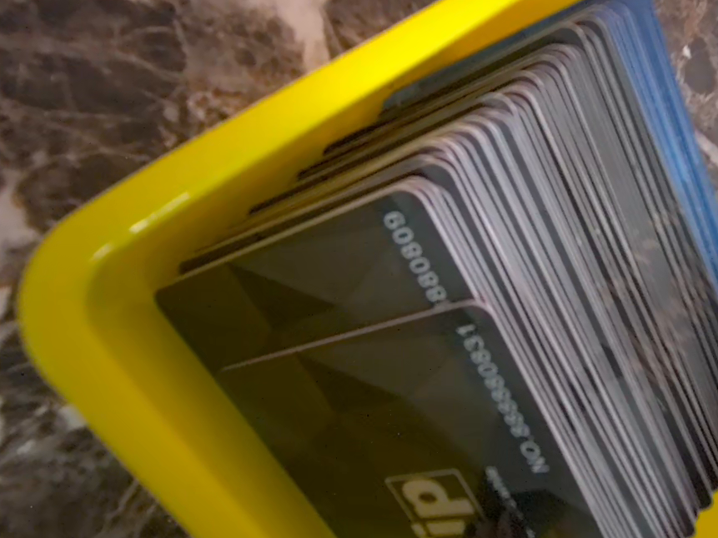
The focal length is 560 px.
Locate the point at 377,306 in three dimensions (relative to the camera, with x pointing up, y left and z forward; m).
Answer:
(-0.005, -0.003, 0.081)

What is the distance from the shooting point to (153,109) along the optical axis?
10.3cm

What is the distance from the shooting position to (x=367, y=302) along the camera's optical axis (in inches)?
3.22

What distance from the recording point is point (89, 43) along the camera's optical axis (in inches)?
3.91

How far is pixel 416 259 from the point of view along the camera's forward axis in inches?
2.94

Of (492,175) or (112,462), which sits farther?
(112,462)

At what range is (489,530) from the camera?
89mm

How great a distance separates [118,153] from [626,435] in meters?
0.094

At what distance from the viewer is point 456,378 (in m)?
0.081

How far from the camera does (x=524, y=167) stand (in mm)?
77

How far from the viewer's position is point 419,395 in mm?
86

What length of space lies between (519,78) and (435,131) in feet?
0.050

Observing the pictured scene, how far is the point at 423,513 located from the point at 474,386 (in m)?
0.032

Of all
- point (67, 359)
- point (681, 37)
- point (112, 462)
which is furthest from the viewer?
point (681, 37)

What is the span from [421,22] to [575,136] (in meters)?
0.028

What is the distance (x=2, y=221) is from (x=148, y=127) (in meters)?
0.024

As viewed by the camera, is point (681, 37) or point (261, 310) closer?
point (261, 310)

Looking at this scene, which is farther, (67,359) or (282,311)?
(282,311)

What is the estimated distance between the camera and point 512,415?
0.081 metres

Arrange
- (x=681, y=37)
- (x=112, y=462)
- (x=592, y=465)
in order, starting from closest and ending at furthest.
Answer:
(x=592, y=465) → (x=112, y=462) → (x=681, y=37)

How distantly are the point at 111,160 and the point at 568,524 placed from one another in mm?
92

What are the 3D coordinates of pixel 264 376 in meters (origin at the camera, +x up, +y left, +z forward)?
(-0.016, 0.014, 0.100)

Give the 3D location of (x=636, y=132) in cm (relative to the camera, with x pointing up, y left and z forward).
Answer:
(2.1, -4.6, 8.5)
